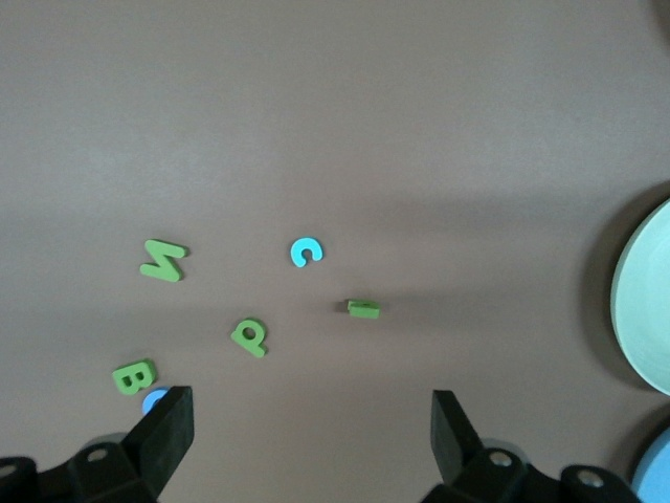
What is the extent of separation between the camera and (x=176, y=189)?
0.324 metres

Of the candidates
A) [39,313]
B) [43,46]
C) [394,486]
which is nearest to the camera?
[43,46]

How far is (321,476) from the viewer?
0.373 metres

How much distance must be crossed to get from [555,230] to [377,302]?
0.543 feet

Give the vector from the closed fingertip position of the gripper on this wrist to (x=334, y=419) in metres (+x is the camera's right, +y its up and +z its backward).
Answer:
(0.007, -0.085, -0.201)

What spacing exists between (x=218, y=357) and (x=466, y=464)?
278 mm

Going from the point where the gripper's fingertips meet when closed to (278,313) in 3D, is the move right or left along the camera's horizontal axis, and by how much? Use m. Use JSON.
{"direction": "left", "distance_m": 0.040}

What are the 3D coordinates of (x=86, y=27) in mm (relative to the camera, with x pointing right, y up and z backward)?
(-188, 170, -301)

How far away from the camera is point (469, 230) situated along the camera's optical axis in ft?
1.126

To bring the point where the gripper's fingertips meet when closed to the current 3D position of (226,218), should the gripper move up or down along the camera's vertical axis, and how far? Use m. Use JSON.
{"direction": "up", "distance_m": 0.093}

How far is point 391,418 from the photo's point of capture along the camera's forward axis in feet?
1.207

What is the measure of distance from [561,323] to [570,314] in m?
0.010

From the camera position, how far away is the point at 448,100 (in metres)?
0.325

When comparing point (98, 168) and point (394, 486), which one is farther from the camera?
point (394, 486)

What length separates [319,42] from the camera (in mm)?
312

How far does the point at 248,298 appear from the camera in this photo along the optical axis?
34.2 centimetres

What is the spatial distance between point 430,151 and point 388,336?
0.161 m

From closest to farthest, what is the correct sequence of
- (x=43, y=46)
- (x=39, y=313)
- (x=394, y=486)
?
(x=43, y=46)
(x=39, y=313)
(x=394, y=486)

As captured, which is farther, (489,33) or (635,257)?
(635,257)

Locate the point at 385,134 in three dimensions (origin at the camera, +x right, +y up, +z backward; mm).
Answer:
(38, 98, -326)

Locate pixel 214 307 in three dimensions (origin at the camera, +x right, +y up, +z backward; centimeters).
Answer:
(-10.5, -4.3, -34.2)

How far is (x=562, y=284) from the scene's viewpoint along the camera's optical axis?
35.6 centimetres

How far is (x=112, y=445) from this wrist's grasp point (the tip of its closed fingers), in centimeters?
7.4

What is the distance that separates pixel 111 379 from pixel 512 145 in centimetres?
39.4

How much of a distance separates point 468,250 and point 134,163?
282 millimetres

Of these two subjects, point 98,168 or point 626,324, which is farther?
point 626,324

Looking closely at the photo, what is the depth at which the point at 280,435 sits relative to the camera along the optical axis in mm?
364
